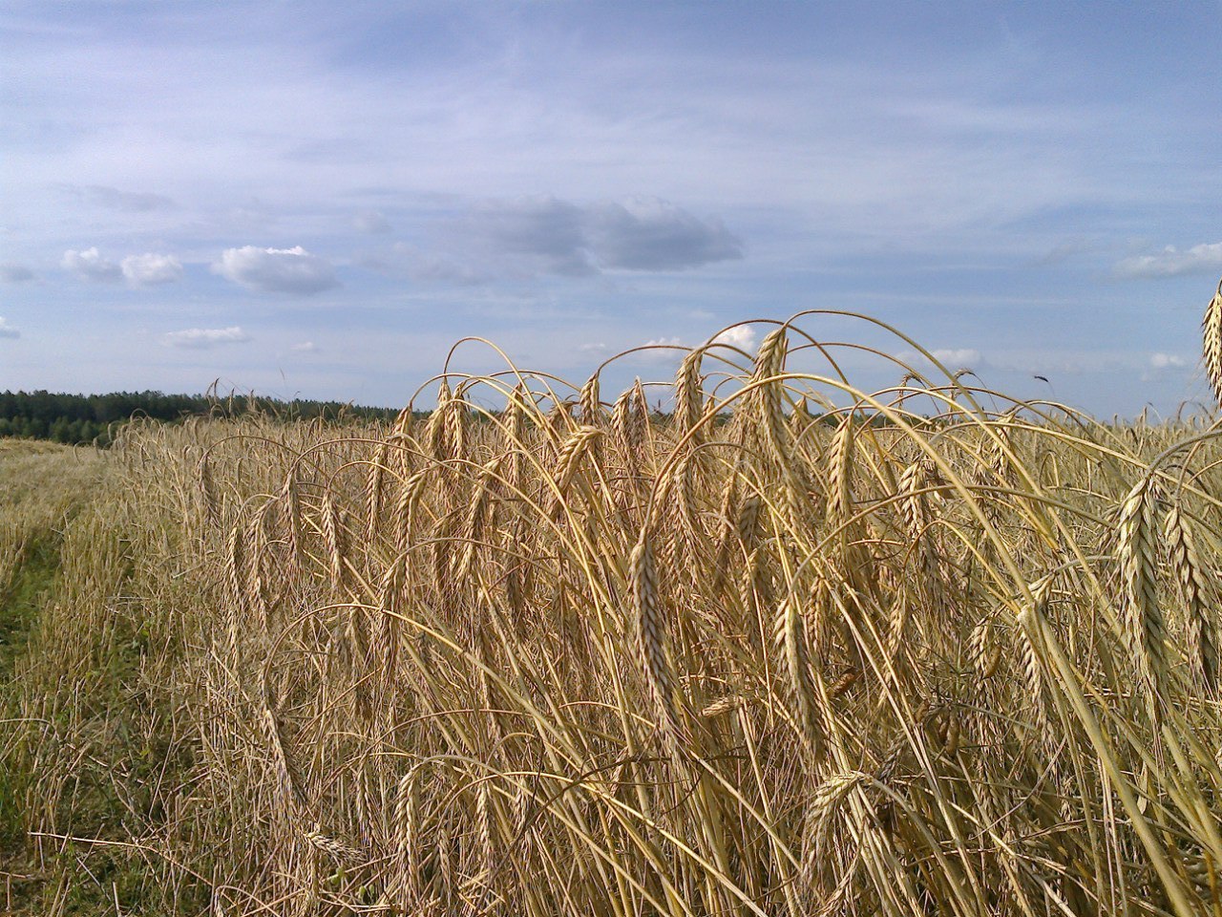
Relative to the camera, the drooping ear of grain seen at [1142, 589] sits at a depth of 45.7 centimetres.
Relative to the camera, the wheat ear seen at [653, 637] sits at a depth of 55.4 centimetres.
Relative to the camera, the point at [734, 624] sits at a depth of 74.9 centimetres.
